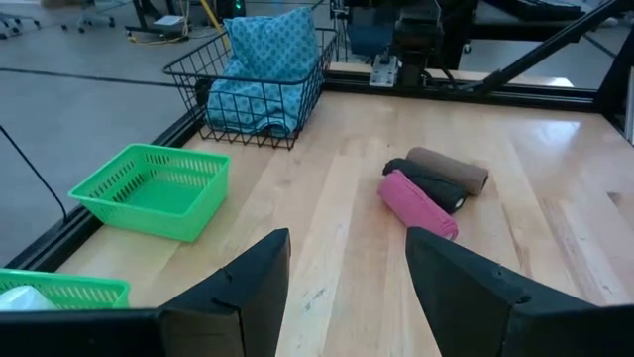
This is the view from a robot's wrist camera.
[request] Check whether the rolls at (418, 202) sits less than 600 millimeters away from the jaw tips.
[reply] Yes.
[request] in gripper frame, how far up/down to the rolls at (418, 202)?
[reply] 89 millimeters down.
